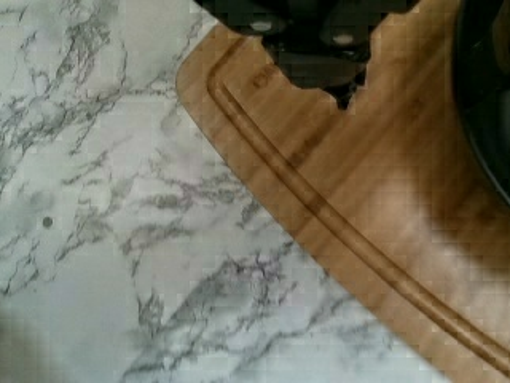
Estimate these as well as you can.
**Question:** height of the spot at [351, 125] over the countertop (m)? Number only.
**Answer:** 0.017

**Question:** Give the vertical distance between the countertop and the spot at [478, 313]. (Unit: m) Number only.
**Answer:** 0.016

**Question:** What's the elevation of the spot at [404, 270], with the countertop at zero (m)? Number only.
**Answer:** 0.016

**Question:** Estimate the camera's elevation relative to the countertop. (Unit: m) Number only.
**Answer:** 0.257

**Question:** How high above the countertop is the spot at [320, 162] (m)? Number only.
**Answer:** 0.017

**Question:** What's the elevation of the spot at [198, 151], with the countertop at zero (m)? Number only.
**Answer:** 0.000

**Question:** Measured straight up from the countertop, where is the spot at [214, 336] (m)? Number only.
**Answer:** 0.000

